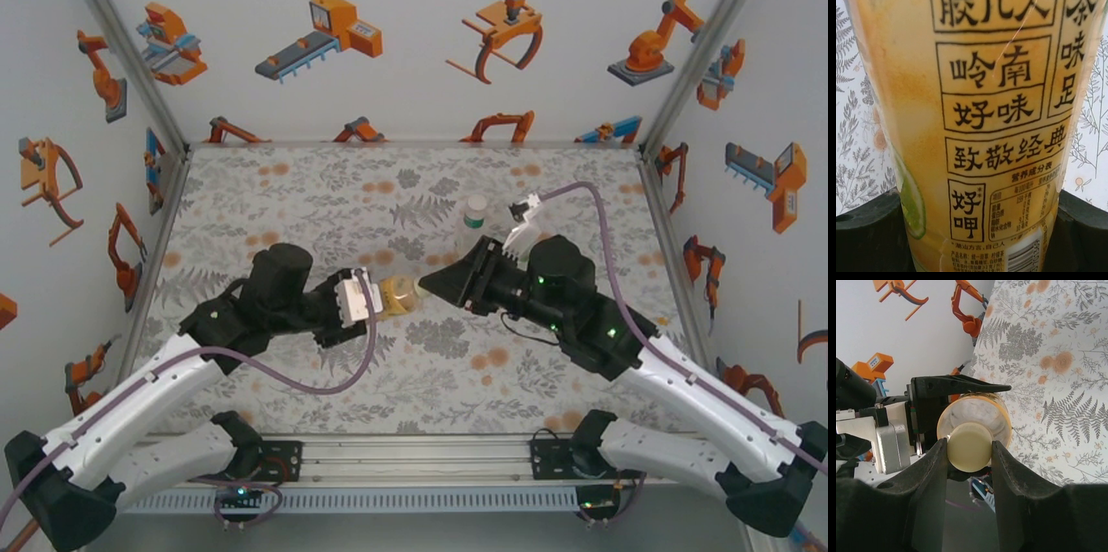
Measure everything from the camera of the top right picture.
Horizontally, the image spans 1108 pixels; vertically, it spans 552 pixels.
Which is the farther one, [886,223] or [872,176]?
[872,176]

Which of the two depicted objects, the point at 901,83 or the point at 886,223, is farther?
the point at 886,223

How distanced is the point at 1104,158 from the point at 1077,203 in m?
0.23

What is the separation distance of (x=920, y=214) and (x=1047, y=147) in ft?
0.13

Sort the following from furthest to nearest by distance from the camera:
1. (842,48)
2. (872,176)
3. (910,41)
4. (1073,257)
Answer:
(842,48) > (872,176) > (1073,257) > (910,41)

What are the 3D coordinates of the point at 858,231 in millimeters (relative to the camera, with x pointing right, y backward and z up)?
(-27, -63, -23)

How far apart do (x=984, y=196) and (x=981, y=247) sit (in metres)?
0.02

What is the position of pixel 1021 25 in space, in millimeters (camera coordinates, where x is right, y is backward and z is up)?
(9, -46, 20)

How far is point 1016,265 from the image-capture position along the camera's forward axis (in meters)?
0.08

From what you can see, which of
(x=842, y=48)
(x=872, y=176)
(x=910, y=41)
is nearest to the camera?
(x=910, y=41)

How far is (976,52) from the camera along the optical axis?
0.05 meters

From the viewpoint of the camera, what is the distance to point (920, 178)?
64mm

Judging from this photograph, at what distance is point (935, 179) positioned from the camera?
2.45 inches

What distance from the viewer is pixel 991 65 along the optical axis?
1.92 inches

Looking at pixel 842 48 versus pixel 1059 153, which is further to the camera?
pixel 842 48

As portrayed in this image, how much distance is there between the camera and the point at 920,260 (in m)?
0.09

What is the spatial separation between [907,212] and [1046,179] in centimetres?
4.2

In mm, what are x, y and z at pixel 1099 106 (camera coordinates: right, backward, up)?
(148, -299, 35)

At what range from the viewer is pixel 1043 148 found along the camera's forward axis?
0.207 ft

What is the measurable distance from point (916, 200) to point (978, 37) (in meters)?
0.04

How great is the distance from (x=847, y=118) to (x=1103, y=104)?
375 millimetres

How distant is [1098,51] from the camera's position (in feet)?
0.99

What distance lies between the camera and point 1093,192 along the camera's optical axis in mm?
296
